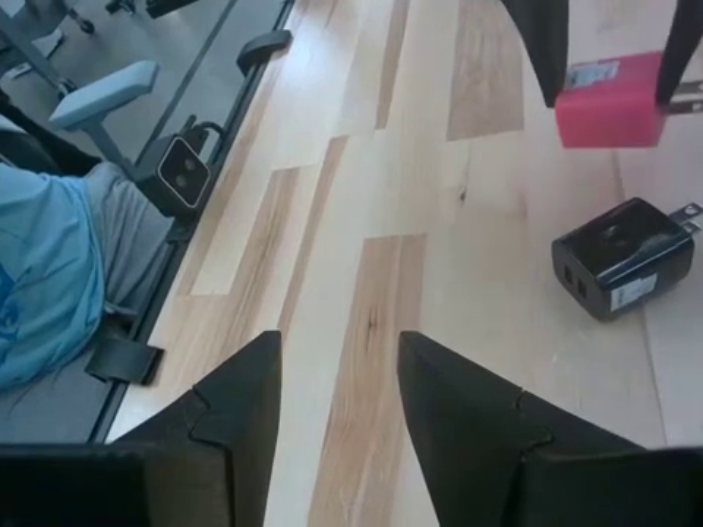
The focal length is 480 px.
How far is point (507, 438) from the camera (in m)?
0.062
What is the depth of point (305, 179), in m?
0.346
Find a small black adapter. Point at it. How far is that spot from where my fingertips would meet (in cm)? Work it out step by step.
Where the fingertips would meet: pixel (342, 348), depth ≈ 10.9 cm
Small black adapter: pixel (621, 258), depth ≈ 18.4 cm
Forward = object depth − fingertip depth = 18.4 − 10.9 = 7.5 cm
Right of the fingertips ≈ 11.6 cm
Down from the fingertips ≈ -2.2 cm
Straight-line distance = √(forward² + right² + down²) = √(7.5² + 11.6² + (-2.2)²) = 14.0 cm
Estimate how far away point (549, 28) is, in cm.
20.2
